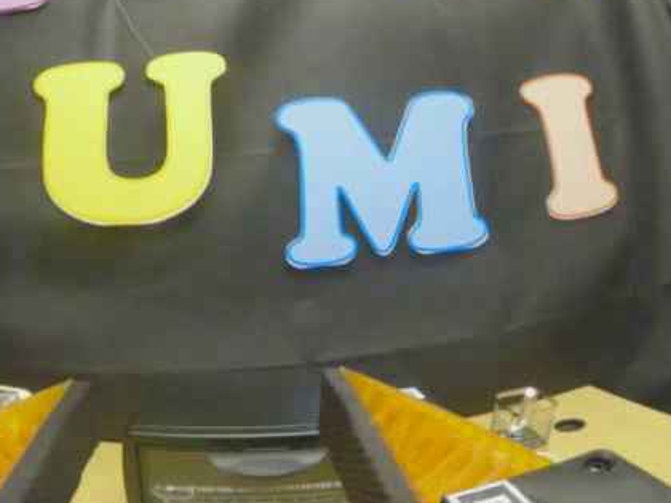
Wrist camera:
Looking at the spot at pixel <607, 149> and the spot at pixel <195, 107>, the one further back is the spot at pixel <607, 149>.
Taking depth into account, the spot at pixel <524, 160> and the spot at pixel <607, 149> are 23.7 cm apart.
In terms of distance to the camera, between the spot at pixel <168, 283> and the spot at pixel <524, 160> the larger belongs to the spot at pixel <524, 160>.
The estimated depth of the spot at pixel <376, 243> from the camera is 89.7 cm.
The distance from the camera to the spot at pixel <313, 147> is 88.2 cm.
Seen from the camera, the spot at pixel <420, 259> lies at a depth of 91.4 cm.
